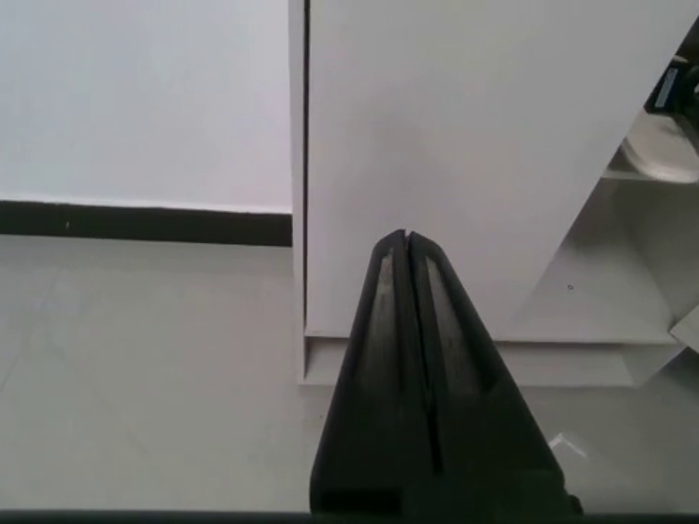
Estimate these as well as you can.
**Question:** What distance separates point 350,105 from the camera (millimetres)? Answer in a sentence.
**Answer:** The camera is 366 millimeters from point 350,105.

**Question:** How far would I have to move to get from point 350,105 to point 158,178 in a straight line (millimetres)? Tell me briefly.
**Answer:** About 515 millimeters, straight-line.

**Question:** What's the z-distance of point 2,259 from the camera (millimetres)? Tell me briefly.
**Answer:** Close to 808 millimeters.

**Question:** Find the depth of point 158,178. (Unit: millimetres) Answer in a sentence.
**Answer:** I'd estimate 776 millimeters.

